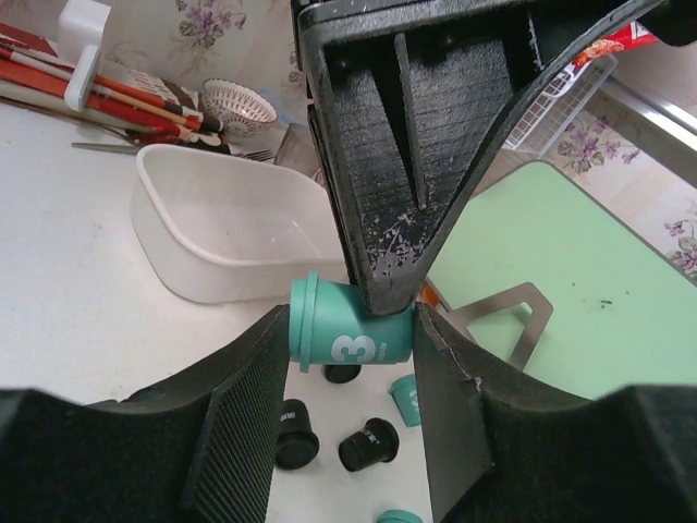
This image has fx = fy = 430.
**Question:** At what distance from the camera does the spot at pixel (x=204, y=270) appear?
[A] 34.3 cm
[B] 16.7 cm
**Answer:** A

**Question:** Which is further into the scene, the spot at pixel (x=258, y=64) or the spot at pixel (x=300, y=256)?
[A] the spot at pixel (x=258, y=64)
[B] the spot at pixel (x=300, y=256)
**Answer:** A

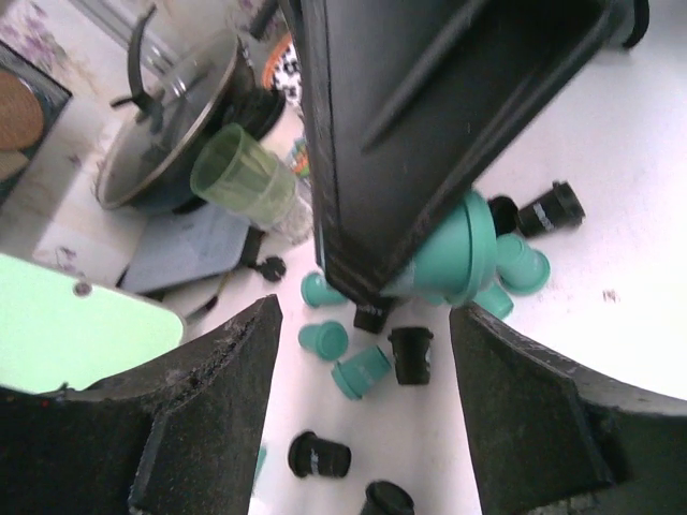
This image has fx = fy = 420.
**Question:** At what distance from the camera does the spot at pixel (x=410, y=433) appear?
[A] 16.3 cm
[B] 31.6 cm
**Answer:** B

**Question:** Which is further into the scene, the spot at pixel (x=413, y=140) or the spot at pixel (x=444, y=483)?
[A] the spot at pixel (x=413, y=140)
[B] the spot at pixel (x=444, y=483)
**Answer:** B

